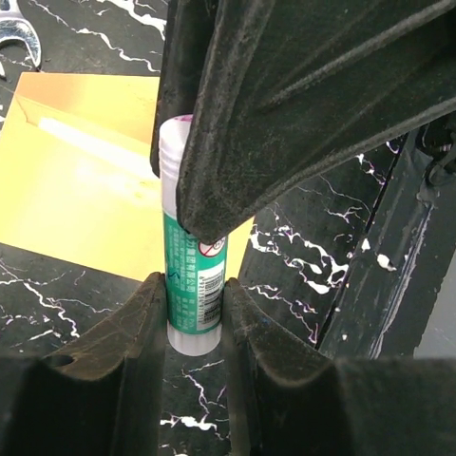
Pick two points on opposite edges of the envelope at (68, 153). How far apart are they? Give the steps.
True span ≈ 14.6 cm
Edges: (65, 259), (72, 74)
Apparent span = √((72 − 65)² + (259 − 74)²) = 185 px
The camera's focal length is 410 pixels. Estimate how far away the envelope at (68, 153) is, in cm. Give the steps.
Depth = focal length × true span ÷ apparent span = 410 × 14.6 ÷ 185 = 32.4 cm
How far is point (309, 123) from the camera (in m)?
0.091
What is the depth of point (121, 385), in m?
0.065
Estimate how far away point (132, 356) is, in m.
0.077
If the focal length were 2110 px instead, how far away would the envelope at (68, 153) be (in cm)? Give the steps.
Depth = focal length × true span ÷ apparent span = 2110 × 14.6 ÷ 185 = 166.5 cm
